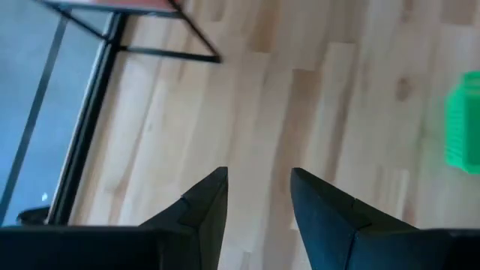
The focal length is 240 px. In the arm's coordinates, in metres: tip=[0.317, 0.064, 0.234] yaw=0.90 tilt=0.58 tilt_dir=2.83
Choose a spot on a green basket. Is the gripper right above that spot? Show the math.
Green basket: pixel (462, 151)
Where the gripper would land: (289, 182)
Offset right in the image ≈ 0.188 m
Offset up in the image ≈ 0.032 m
Image right, in the arm's axes = (cos(yaw), sin(yaw)) = (cos(0.90), sin(0.90)) = (0.622, 0.783)
Image up, in the arm's axes = (-sin(yaw), cos(yaw)) = (-0.783, 0.622)
Move = offset right × image right + offset up × image up = 0.188 × (0.622, 0.783) + 0.032 × (-0.783, 0.622) = (0.092, 0.167) m
Goal = tip + move = (0.317, 0.064) + (0.092, 0.167) = (0.409, 0.231) m
Distance to move = √(0.092² + 0.167²) = 0.191 m
Lined up (within 0.02 m)? 0.191 ≥ 0.02, so no
